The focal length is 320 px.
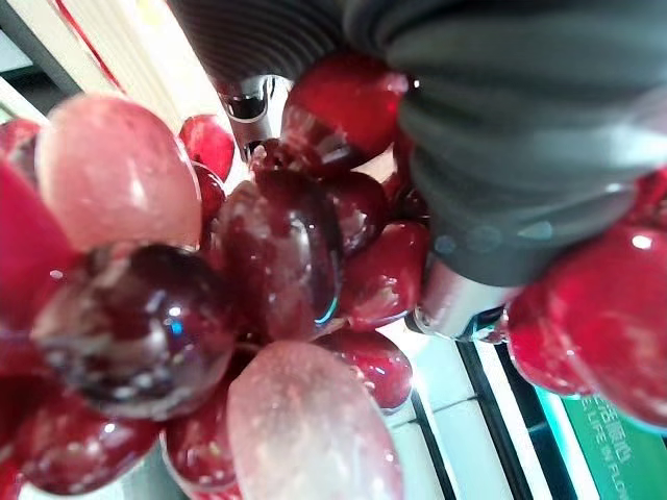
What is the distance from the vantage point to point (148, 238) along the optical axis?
0.220ft

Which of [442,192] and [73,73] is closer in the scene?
[442,192]

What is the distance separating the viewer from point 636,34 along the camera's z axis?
0.036 m

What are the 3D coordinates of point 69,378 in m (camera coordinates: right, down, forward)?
(-0.043, 0.018, 0.051)

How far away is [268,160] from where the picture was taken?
0.263ft

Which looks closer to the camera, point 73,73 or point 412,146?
point 412,146

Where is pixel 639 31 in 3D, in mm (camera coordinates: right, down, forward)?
(34, -27, 36)

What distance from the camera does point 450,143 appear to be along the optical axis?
5.0 cm

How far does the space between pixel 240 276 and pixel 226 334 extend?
12mm

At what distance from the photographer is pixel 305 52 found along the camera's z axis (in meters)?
0.066

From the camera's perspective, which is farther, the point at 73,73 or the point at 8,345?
the point at 73,73

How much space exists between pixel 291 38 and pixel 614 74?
5.3cm

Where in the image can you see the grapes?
(270,260)

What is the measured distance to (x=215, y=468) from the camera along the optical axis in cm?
6.4

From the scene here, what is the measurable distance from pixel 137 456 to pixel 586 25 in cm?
9.6

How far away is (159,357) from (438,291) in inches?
2.17

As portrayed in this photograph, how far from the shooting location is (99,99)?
65mm

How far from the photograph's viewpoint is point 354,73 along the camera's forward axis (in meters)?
0.063
